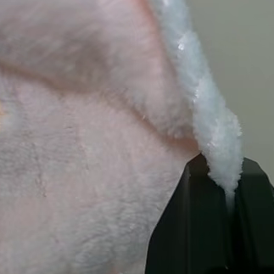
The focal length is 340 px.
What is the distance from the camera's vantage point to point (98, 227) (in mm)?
97

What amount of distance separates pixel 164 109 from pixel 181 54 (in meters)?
0.023

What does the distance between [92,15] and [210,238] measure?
6.3 centimetres

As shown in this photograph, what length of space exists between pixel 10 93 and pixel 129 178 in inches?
1.62

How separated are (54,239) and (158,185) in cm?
3.2

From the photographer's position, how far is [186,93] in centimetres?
7.5

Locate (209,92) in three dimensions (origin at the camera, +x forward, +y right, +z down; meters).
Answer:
(0.074, 0.016, -0.010)

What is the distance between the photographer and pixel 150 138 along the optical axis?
10.2 centimetres

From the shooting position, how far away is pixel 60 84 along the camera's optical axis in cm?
10.0

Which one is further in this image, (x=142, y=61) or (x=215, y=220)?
(x=142, y=61)

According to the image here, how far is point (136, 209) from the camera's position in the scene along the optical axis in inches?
3.92

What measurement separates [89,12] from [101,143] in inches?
1.47

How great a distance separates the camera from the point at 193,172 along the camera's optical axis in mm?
74

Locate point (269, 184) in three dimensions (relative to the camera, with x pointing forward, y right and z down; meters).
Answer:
(0.071, 0.029, 0.011)

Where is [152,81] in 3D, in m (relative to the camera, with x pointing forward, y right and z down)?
(0.093, 0.005, -0.015)

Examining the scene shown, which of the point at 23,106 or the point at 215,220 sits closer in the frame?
the point at 215,220

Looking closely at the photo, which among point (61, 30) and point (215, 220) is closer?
point (215, 220)

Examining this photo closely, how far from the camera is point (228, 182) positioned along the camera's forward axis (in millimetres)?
71

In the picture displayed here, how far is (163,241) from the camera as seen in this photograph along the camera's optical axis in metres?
0.065

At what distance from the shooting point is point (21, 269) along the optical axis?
0.092 meters
